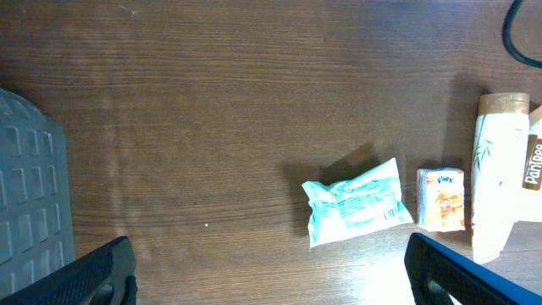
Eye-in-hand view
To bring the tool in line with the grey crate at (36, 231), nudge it left.
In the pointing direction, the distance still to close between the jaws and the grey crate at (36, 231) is 4.2in.
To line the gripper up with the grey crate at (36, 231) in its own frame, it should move 7.8in left and 3.5in down.
